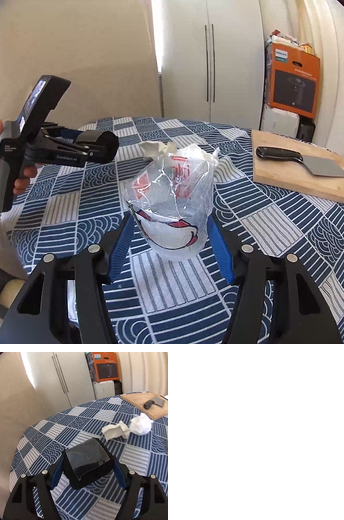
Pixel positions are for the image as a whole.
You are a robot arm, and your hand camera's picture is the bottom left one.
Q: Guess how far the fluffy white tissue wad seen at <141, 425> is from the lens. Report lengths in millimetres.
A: 165 mm.
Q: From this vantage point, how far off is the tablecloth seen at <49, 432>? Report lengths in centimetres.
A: 32 cm.
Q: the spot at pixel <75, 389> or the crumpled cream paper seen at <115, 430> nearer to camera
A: The crumpled cream paper seen at <115, 430>.
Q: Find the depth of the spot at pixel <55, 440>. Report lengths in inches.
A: 11 in.
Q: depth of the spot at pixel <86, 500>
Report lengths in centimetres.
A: 12 cm.
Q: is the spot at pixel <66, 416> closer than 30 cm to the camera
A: Nope.
